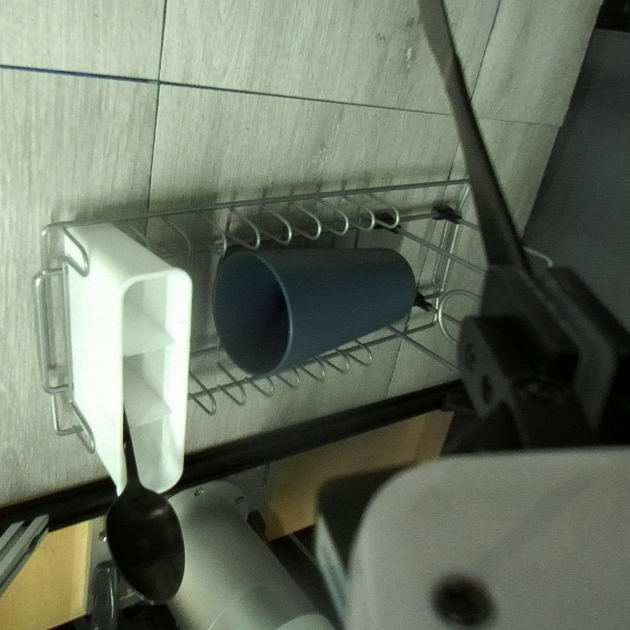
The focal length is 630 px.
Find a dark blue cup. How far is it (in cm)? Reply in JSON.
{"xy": [309, 307], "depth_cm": 42.4}
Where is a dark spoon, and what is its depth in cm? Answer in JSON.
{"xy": [144, 534], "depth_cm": 34.5}
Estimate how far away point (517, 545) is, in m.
0.073
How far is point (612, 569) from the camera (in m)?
0.070
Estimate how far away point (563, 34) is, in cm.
60.0
